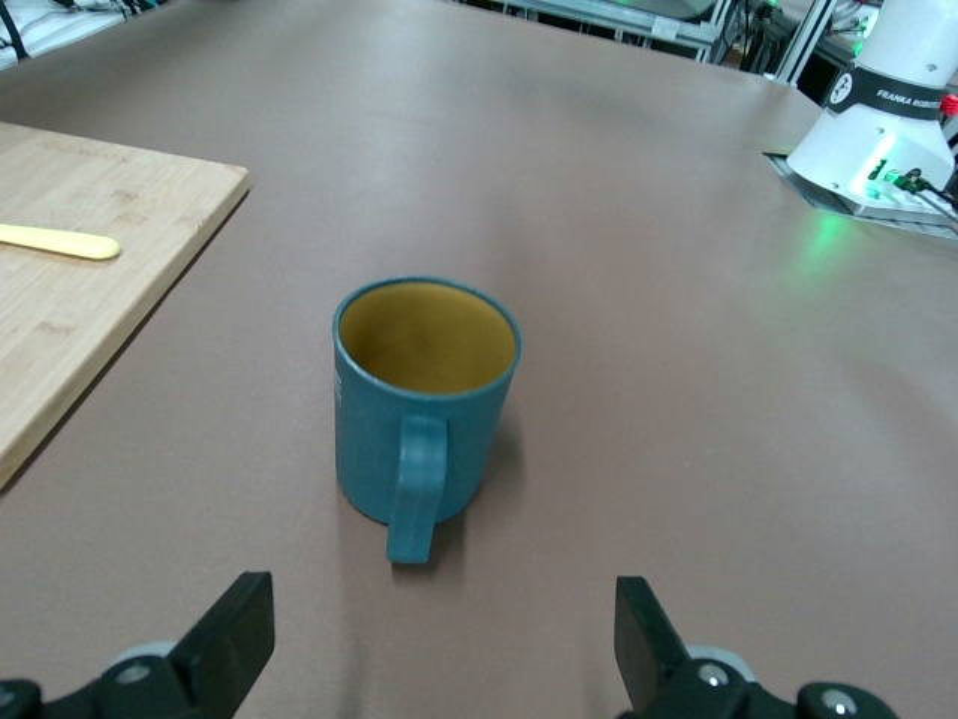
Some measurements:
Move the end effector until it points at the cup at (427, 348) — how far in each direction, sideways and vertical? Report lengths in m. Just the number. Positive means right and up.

(-0.017, 0.060)

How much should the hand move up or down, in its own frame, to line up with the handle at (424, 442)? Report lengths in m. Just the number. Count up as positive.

0.029

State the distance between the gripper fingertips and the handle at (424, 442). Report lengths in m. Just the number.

0.062

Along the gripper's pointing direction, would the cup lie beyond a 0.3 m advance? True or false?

false

